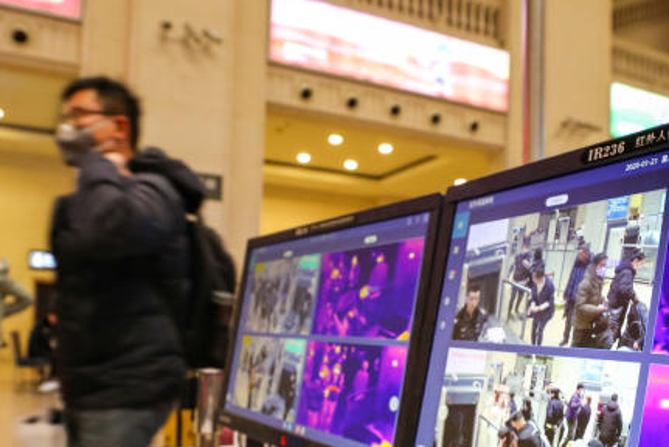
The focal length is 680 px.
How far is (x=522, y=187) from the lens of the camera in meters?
0.73

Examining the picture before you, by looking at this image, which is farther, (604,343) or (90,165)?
(90,165)

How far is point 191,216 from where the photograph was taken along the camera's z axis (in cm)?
205

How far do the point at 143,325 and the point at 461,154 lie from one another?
6.11 m

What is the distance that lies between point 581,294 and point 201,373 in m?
1.15

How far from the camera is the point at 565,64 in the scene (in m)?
6.83

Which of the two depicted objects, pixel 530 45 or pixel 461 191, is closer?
pixel 461 191

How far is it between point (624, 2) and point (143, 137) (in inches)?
291

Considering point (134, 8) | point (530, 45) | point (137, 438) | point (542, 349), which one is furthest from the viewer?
point (134, 8)

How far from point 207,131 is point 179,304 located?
332cm

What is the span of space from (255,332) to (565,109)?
19.8ft

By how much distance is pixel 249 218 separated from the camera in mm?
5182

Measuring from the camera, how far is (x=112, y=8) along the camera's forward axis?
5.03 m

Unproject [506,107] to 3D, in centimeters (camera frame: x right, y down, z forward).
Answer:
(165, -106, 668)

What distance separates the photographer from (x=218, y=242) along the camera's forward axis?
205 centimetres

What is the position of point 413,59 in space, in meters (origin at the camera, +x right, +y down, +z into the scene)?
(0.70, -1.39, 6.22)

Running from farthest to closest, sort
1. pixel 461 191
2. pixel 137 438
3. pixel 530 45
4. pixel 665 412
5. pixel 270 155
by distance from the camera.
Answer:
pixel 270 155 > pixel 137 438 > pixel 530 45 > pixel 461 191 > pixel 665 412

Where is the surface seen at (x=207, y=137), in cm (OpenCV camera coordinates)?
(-91, -58, 504)

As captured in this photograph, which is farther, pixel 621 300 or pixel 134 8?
pixel 134 8

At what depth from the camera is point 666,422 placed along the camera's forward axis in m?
0.50

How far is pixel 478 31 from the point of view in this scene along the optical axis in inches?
267

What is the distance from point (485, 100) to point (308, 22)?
185 cm

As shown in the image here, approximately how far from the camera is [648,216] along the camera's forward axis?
0.58 metres
